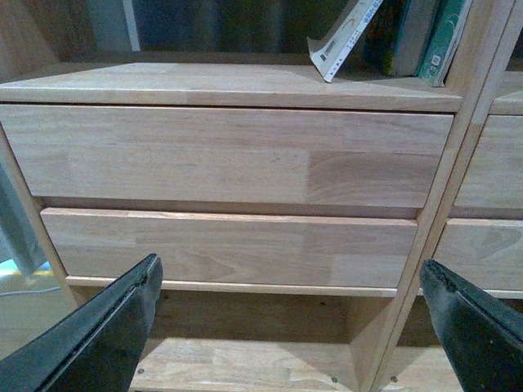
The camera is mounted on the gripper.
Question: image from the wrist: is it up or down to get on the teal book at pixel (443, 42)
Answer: up

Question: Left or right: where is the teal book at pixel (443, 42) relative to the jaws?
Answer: right

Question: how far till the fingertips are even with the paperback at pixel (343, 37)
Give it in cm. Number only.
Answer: 38.4

